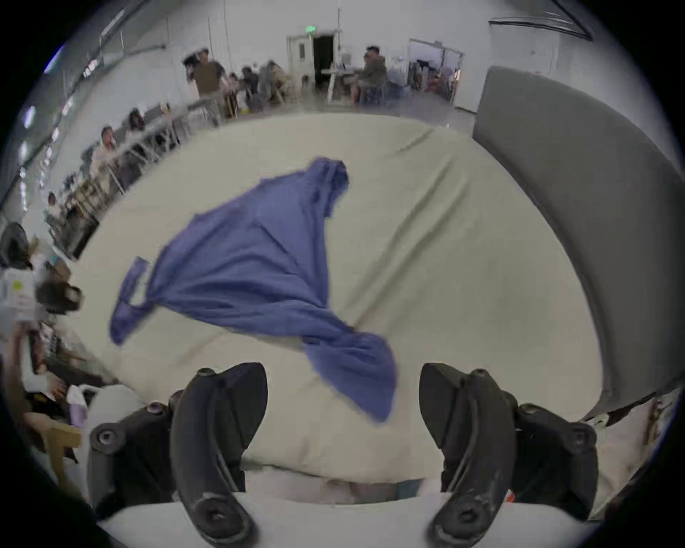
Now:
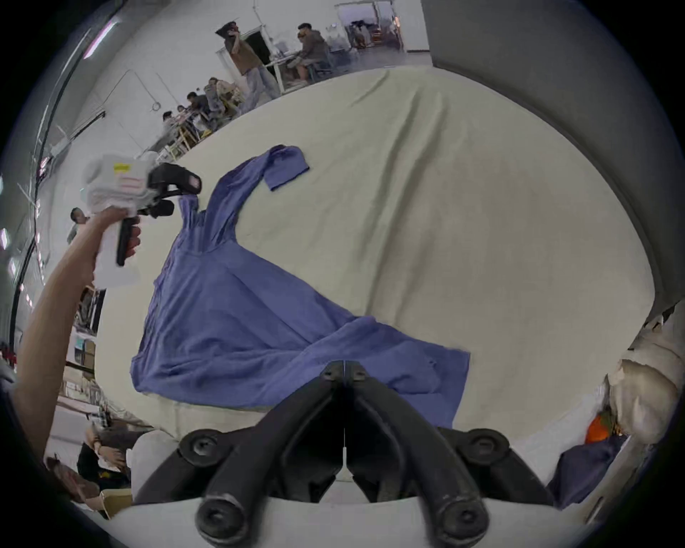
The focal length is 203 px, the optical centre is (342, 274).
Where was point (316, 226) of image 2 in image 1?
[326, 263]
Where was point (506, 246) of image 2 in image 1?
[465, 327]
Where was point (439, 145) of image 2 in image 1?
[445, 226]
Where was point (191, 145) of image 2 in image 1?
[226, 116]
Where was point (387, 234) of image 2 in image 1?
[379, 291]
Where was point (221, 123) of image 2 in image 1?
[261, 108]
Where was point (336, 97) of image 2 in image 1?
[377, 140]
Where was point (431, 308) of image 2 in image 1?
[393, 356]
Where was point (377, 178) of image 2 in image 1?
[386, 239]
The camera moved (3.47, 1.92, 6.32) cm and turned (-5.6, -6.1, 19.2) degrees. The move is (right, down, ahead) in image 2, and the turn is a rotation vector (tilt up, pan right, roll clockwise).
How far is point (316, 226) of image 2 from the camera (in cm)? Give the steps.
In image 1: (326, 263)
Lens distortion: small
With the camera's turn undone = (326, 263) rotated by (5.6, 6.1, -19.2) degrees = (341, 246)
Shift in x = 341 - 316 = 25 px
Pixels from centre = 341 - 342 = -1 px
Depth = (focal length · move right - pixels from centre · move ahead) / shift = (203 · 3.47 - (-1) · 6.32) / 25 = (704.41 - (-6.32)) / 25 = 710.73 / 25 = 28.4 cm
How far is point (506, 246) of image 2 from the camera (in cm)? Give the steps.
In image 1: (465, 327)
Lens distortion: too large to triangulate
Depth by eye ≈ 19.4 cm
